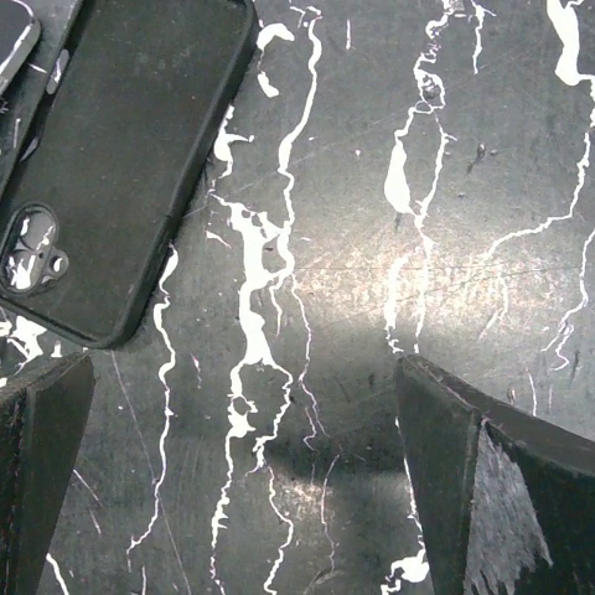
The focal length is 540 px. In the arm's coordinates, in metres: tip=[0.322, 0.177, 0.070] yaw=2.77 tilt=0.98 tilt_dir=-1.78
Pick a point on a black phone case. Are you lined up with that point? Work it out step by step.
Black phone case: at (104, 180)
Where the gripper would land if lowered straight down: (281, 362)
Error right in the picture ≈ -0.070 m
Error up in the picture ≈ 0.073 m
Picture right, in the arm's axes = (cos(yaw), sin(yaw)) = (cos(2.77), sin(2.77)) = (-0.932, 0.363)
Picture up, in the arm's axes = (-sin(yaw), cos(yaw)) = (-0.363, -0.932)
Move = error right × picture right + error up × picture up = -0.070 × (-0.932, 0.363) + 0.073 × (-0.363, -0.932) = (0.039, -0.093) m
New position = tip + move = (0.322, 0.177) + (0.039, -0.093) = (0.361, 0.084) m
Distance to move = √(0.039² + (-0.093)²) = 0.101 m
Lined up (within 0.02 m)? 0.101 ≥ 0.02, so no
